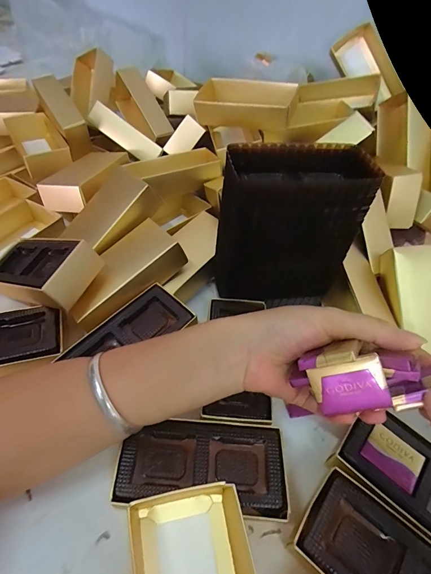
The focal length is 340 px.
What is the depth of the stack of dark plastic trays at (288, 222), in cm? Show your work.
Edges: (222, 187), (380, 187)
Actual size ≈ 14.0 cm
Size in the image = 380 - 222 = 158 px
Distance from the camera = focal length * actual size / size in the image = 340 * 14.0 / 158 = 30.1 cm
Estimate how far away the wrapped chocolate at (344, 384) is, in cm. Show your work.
Edges: (314, 397), (385, 379)
Actual size ≈ 4.1 cm
Size in the image = sqrt((385 - 314)^2 + (397 - 379)^2) = 73 px
Distance from the camera = focal length * actual size / size in the image = 340 * 4.1 / 73 = 19.1 cm
